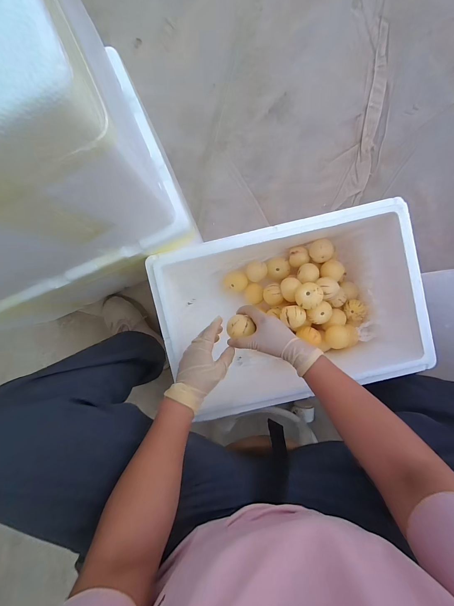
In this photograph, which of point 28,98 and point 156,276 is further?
point 156,276

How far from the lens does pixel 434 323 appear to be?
559 millimetres

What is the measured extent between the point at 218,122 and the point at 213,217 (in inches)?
9.45

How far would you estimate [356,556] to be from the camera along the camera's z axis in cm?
19.8

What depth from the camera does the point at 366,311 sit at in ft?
1.882

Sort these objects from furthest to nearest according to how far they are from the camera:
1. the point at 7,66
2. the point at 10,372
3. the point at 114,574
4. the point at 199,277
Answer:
the point at 10,372, the point at 199,277, the point at 114,574, the point at 7,66

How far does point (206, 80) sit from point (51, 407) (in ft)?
2.591

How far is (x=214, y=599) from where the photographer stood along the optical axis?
18.1 cm

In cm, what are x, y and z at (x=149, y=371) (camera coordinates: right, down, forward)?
(-16.4, 14.4, 54.8)

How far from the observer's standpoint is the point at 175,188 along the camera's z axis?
40.4cm

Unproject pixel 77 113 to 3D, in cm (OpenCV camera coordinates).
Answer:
(-8.5, -10.8, 14.7)

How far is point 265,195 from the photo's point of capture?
2.152 feet

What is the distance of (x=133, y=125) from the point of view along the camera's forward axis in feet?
1.229

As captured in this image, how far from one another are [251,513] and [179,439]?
0.393 feet

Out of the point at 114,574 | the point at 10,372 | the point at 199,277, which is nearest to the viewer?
the point at 114,574

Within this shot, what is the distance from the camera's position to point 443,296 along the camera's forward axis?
1.746 feet

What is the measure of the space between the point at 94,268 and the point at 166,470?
0.300 meters

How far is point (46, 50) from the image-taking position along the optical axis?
0.127 meters

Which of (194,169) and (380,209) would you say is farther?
(194,169)

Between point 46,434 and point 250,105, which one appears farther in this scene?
point 250,105

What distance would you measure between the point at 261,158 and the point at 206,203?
0.587 feet

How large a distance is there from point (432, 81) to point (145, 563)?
3.533 ft

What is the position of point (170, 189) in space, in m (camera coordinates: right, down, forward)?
(-0.086, -0.172, 0.392)
